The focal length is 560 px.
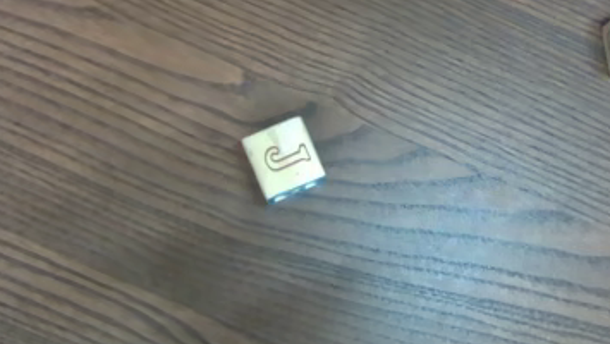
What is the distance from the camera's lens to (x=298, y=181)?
0.842ft

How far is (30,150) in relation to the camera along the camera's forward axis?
11.38 inches

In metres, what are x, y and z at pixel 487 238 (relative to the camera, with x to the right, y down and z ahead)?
(0.095, 0.034, 0.283)

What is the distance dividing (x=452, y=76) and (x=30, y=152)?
0.219 meters

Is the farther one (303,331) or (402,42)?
(402,42)

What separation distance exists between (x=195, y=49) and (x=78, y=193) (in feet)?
0.308

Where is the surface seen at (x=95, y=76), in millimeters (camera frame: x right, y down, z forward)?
(-106, -48, 295)

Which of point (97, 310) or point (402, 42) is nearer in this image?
point (97, 310)

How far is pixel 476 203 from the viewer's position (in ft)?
0.938

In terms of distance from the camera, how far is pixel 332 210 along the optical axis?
285 millimetres

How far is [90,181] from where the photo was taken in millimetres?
287

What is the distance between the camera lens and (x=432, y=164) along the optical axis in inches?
11.38

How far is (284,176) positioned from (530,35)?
155 millimetres

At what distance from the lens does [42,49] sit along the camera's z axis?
0.297 metres

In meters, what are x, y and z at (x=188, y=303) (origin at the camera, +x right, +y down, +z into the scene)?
(-0.058, 0.066, 0.278)

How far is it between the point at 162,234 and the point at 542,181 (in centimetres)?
19.8

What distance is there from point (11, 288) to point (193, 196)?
0.100 m

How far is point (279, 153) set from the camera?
10.20 inches

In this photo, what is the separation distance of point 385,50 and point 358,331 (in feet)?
0.478

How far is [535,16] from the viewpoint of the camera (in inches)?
11.85
